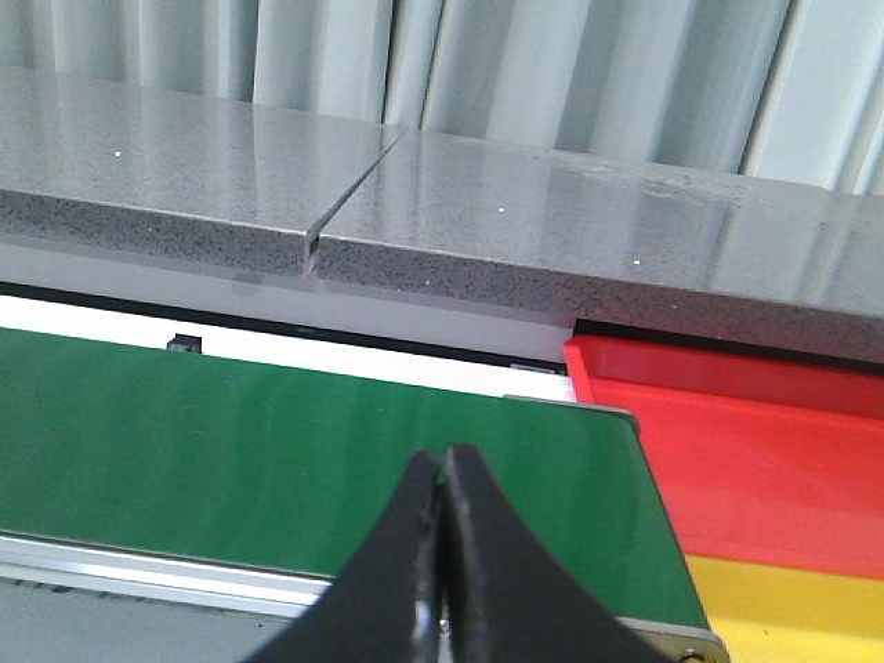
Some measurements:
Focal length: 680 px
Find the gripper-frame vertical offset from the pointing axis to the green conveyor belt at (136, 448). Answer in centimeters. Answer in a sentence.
The up/down move of the end effector in its own frame that lines it up with the green conveyor belt at (136, 448) is 9.3 cm down.
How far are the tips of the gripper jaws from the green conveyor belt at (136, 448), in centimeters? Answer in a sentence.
The distance from the fingertips to the green conveyor belt at (136, 448) is 23.7 cm.
